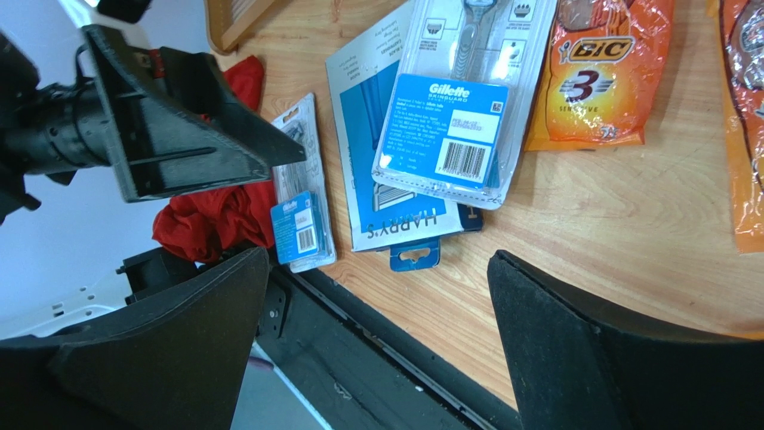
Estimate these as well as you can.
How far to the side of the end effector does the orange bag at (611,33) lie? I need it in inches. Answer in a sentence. For the fingers to line up with the orange bag at (611,33), the hand should shift 5.4 in to the right.
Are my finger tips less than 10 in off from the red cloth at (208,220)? no
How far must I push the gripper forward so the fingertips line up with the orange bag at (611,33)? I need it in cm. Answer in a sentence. For the fingertips to be even with the orange bag at (611,33), the arm must advance 14.1 cm.
